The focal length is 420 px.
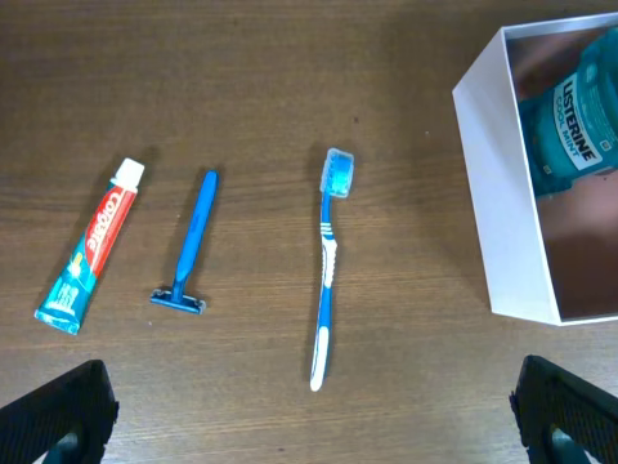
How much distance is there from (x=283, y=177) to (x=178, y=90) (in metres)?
0.118

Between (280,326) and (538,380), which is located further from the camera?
(280,326)

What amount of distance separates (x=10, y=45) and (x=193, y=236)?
237mm

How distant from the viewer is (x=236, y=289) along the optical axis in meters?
0.338

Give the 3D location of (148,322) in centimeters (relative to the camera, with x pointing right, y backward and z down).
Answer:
(-12.8, -33.5, 7.2)

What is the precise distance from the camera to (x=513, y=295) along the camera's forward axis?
0.944ft

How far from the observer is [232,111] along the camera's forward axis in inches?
13.98

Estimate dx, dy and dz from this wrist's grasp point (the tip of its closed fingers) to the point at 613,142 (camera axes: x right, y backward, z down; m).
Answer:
(0.168, -0.132, -0.084)

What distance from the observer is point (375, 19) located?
364 millimetres

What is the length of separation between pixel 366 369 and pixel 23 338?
27.4cm

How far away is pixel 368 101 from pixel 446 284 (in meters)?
0.166

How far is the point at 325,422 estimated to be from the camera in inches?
12.80

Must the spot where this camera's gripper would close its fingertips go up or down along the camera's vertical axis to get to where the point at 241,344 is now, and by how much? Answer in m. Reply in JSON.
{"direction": "down", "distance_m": 0.055}

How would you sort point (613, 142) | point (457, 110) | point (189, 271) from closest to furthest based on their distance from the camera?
point (613, 142) < point (189, 271) < point (457, 110)

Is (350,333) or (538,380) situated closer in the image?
(538,380)

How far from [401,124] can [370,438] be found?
0.838 ft

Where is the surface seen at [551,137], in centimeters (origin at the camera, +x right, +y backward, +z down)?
(15.8, -26.8, -6.2)

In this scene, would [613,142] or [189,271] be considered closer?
[613,142]

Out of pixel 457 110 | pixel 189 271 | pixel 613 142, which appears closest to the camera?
pixel 613 142

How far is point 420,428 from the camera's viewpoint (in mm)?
324

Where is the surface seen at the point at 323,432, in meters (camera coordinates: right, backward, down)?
(0.012, -0.324, 0.156)

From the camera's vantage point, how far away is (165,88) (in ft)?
1.175

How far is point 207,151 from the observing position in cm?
35.1

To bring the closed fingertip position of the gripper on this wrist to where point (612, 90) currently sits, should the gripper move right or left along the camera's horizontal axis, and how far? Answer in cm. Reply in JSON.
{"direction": "right", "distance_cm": 16.2}

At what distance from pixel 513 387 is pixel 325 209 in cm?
20.6

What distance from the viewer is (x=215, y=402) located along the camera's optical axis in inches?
12.90

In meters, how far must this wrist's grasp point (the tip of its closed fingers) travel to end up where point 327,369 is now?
0.246
